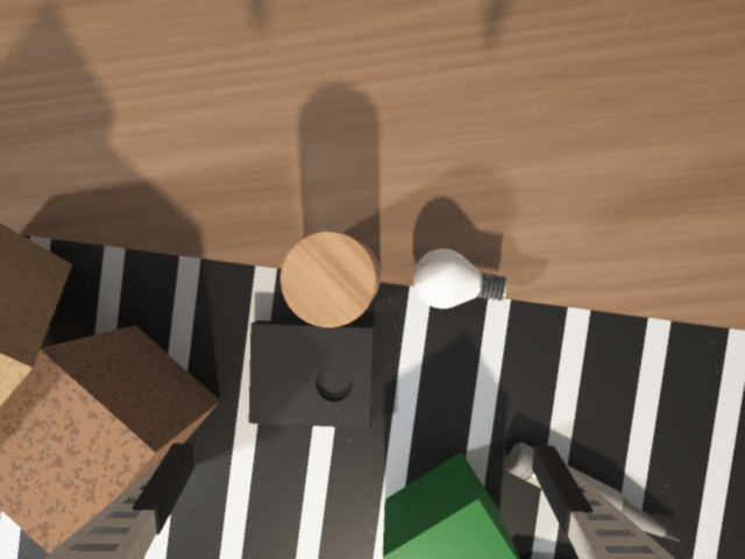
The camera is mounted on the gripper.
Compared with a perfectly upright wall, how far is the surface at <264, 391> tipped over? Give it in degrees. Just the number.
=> 90
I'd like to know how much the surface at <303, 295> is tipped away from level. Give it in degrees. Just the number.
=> 0
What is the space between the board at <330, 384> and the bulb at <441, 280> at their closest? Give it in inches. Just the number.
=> 1.1
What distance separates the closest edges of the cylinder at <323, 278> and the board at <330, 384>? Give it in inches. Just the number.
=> 0.2
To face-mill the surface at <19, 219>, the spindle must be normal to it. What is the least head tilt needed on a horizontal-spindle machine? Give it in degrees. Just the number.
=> 90
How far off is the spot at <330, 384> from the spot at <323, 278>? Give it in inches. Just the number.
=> 3.1
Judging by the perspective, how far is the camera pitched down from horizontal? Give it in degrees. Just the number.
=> 87
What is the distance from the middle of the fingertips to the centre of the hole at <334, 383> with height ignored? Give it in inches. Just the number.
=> 1.0
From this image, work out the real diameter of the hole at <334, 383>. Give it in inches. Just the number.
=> 0.8
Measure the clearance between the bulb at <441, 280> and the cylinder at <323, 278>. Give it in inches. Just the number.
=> 0.7
